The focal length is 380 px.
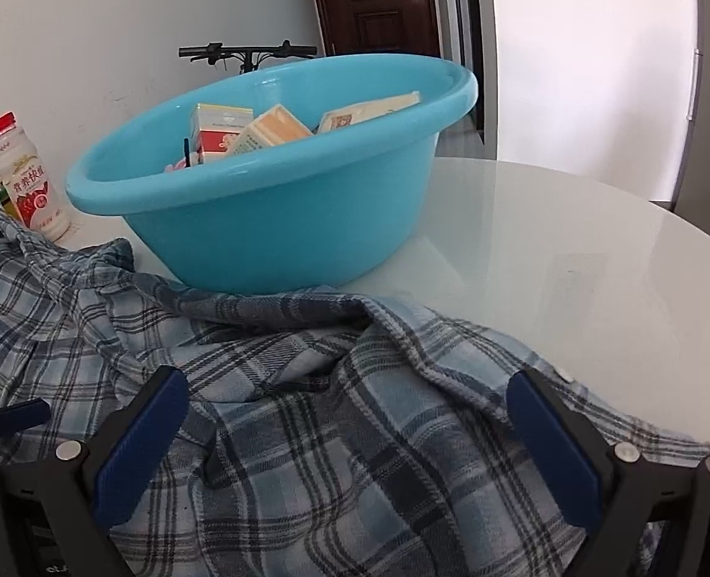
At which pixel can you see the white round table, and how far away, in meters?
(623,280), 0.221 meters

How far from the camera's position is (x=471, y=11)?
5.712 ft

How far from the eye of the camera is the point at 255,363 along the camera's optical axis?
0.17 metres

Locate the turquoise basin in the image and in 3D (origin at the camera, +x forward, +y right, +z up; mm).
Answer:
(285, 218), at (177, -33, 33)

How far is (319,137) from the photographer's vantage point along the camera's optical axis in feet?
0.47

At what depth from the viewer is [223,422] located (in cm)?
16.0

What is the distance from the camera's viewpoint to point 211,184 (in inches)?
5.31

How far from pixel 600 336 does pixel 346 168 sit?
0.581ft

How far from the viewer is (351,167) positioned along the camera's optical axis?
16.8 centimetres

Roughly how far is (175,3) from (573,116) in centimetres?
171.2

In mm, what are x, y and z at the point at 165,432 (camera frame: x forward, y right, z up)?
(89, -51, -40)

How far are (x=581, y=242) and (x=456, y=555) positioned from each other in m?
0.24

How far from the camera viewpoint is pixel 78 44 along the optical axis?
728 mm

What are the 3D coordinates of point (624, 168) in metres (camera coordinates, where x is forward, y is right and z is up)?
(1.287, 1.190, 0.498)

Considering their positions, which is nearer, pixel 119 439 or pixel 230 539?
pixel 119 439

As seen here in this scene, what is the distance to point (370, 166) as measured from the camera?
0.17 metres

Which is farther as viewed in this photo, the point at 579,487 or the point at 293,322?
the point at 293,322

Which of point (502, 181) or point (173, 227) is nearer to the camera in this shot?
point (173, 227)

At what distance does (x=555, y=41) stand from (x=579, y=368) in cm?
138.0
